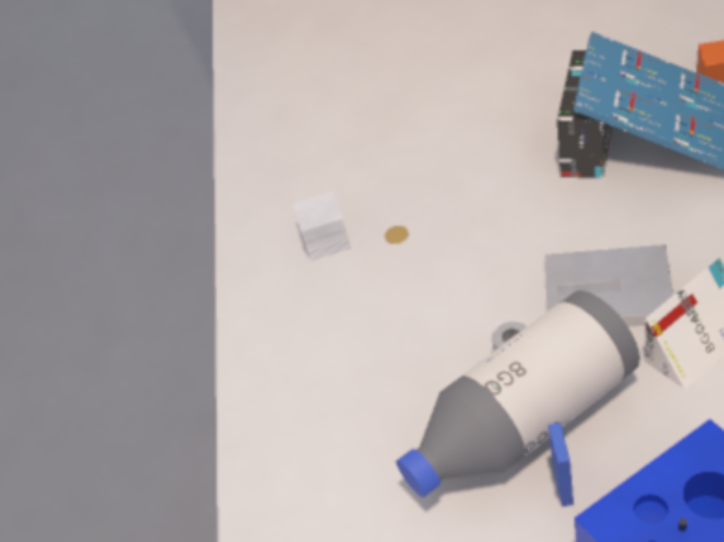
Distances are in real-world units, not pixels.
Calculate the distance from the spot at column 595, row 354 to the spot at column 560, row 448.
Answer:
7.4 cm.
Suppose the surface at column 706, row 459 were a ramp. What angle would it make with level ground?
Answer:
0 degrees.
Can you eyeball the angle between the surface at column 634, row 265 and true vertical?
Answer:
90 degrees.
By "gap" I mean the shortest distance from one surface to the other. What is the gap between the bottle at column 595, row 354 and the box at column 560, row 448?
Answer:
0.8 cm.
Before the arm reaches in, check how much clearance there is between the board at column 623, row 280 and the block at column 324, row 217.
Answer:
16.2 cm.
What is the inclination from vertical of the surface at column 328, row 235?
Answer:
0 degrees.
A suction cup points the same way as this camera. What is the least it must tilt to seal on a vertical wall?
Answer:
46 degrees.
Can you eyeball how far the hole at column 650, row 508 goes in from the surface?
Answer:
0.8 cm.
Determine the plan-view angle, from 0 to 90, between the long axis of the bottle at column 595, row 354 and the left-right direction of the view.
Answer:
36 degrees.
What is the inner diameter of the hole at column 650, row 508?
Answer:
2.0 cm.
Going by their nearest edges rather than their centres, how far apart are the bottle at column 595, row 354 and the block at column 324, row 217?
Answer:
19.5 cm.
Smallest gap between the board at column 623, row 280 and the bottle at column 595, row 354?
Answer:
0.9 cm.
